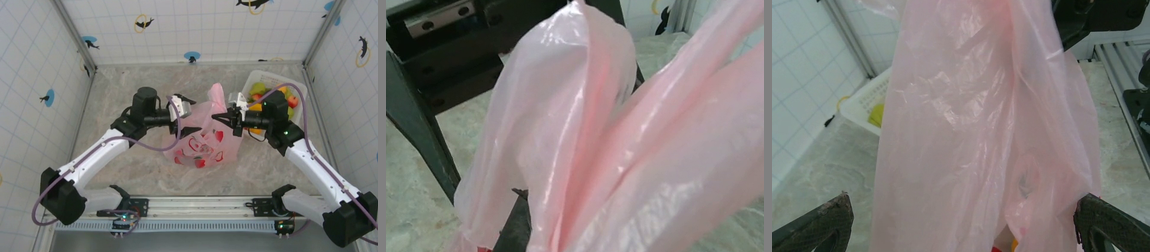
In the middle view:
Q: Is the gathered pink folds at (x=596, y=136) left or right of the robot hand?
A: right
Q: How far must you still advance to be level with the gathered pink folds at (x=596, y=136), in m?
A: 0.006 m
